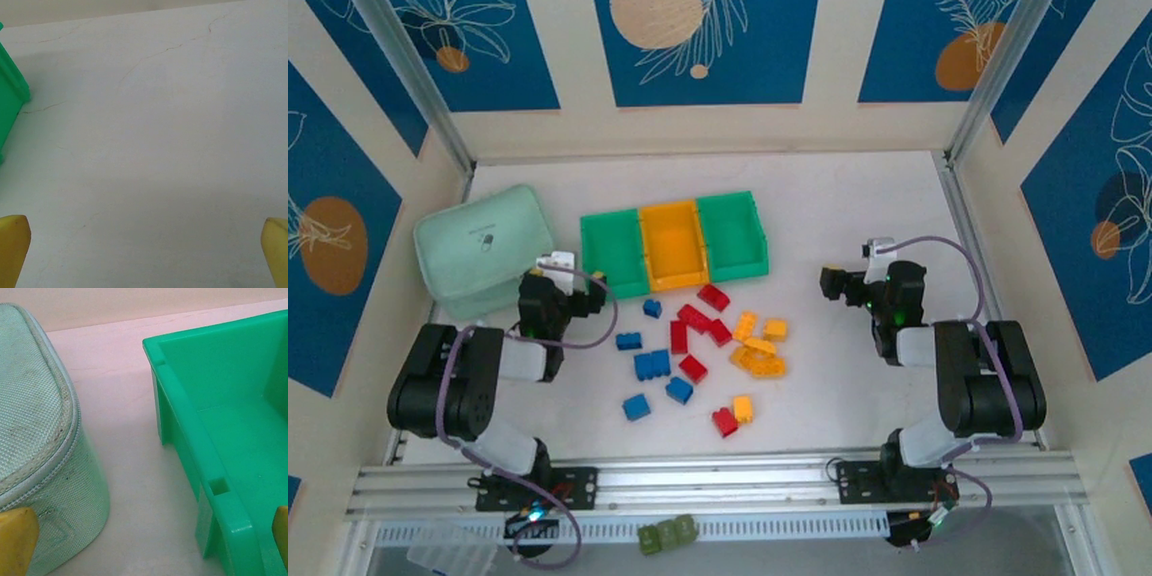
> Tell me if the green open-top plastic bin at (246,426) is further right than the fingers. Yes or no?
yes
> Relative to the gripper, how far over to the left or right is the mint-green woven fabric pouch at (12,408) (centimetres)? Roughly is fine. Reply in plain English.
7 cm left to line up with the mint-green woven fabric pouch at (12,408).
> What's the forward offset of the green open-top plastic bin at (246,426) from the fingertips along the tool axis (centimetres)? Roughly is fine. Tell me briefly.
12 cm more.
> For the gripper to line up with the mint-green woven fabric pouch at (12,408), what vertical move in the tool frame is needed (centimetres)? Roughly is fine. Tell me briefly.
I'd say 3 cm up.
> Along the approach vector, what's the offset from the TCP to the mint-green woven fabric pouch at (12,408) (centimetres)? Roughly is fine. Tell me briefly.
4 cm or so.
